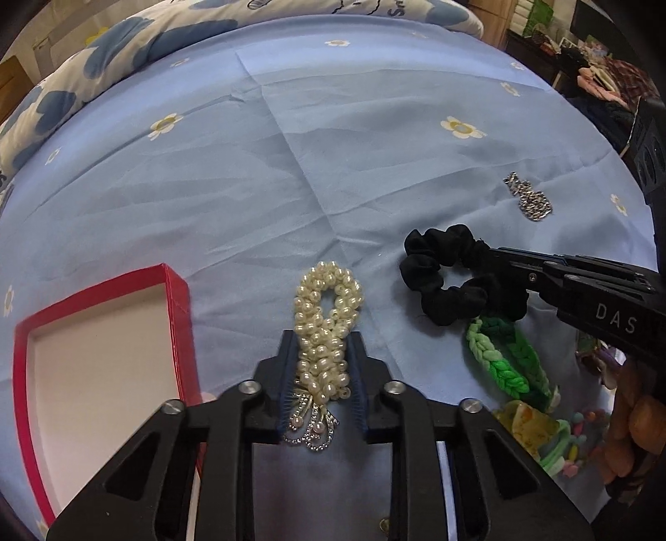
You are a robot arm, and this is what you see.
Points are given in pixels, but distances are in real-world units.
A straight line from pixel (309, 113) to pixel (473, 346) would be 23cm long.
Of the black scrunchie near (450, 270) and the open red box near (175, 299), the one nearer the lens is the open red box.
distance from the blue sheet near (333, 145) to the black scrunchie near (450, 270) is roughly 13cm
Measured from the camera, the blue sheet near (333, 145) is 19cm away.
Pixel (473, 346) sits 11cm from the camera.
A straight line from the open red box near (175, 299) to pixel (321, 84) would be 28cm long.
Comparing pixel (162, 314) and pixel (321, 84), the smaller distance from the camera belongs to pixel (162, 314).
